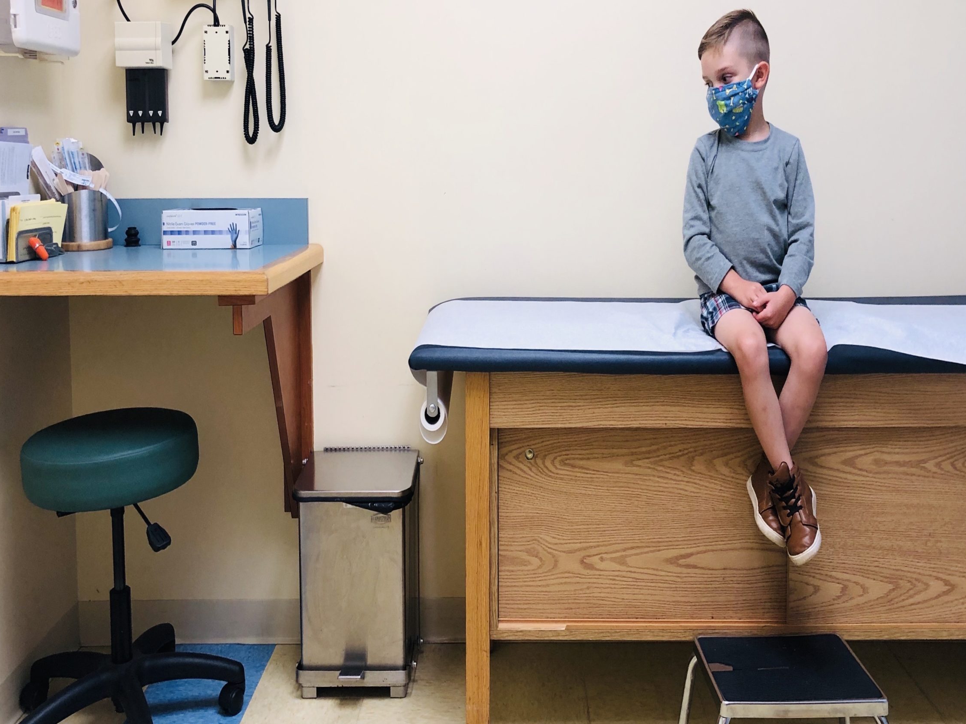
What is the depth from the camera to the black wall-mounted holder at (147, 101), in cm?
197.1
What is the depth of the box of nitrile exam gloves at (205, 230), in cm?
185.5
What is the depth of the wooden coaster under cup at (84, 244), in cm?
185.9
